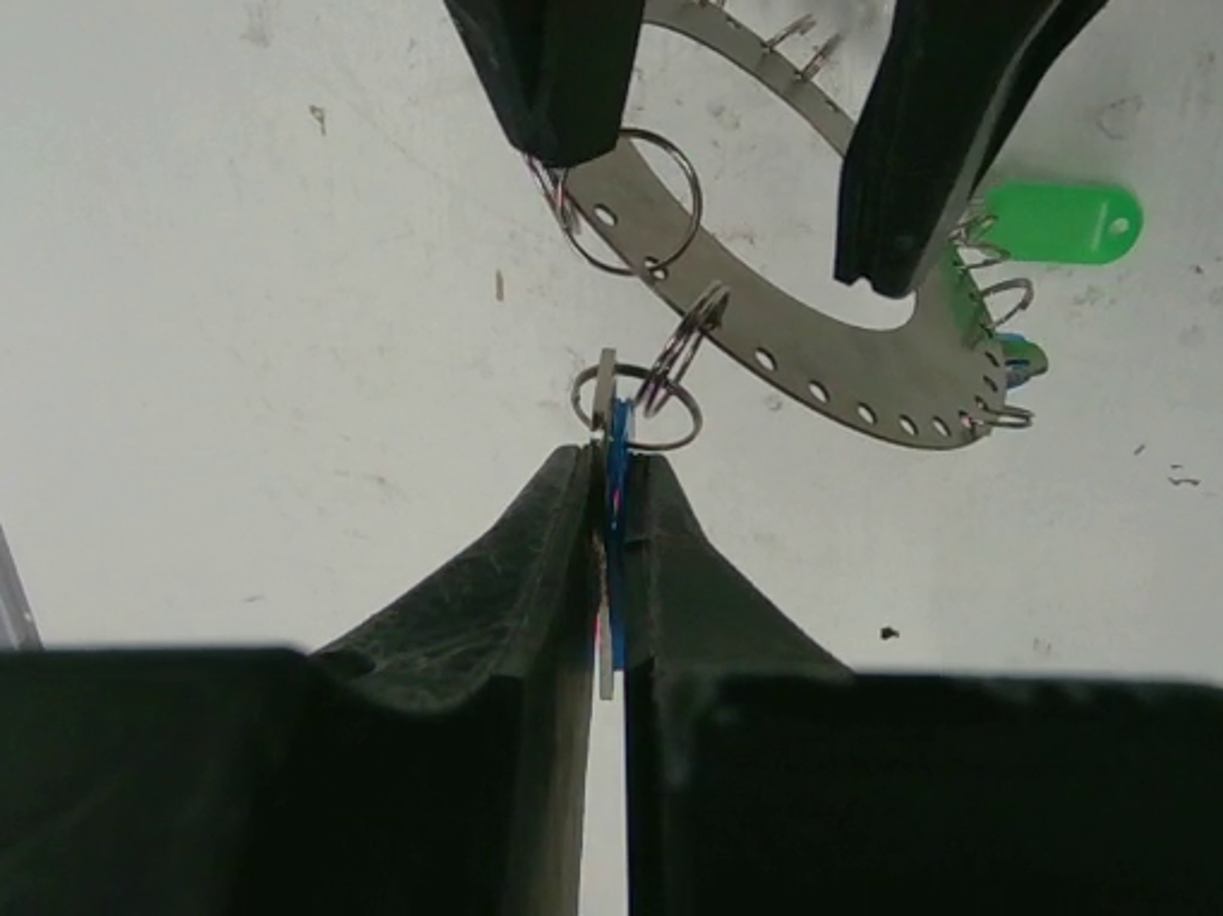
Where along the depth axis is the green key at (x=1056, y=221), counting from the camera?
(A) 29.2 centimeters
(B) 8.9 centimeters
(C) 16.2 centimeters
A
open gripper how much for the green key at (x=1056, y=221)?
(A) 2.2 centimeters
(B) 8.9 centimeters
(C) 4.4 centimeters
A
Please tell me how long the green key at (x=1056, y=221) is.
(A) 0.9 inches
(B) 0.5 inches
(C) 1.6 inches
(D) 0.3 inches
C
